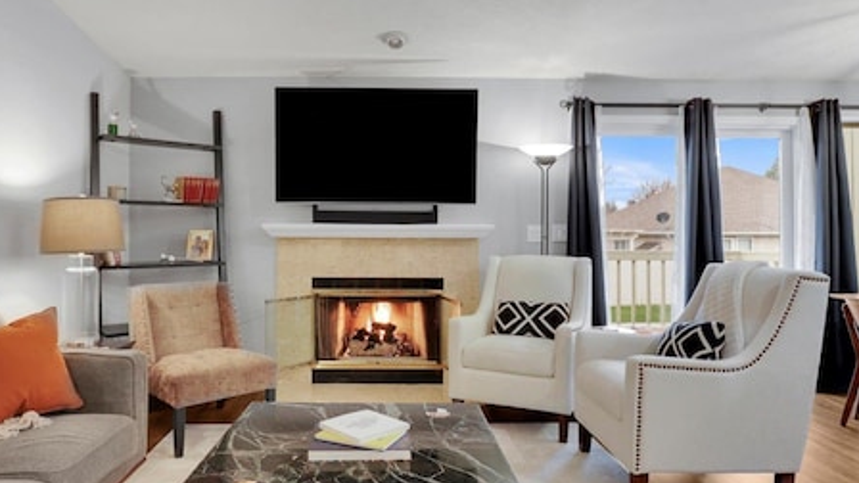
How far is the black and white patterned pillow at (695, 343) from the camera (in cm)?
277.0
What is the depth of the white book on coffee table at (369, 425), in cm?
212.3
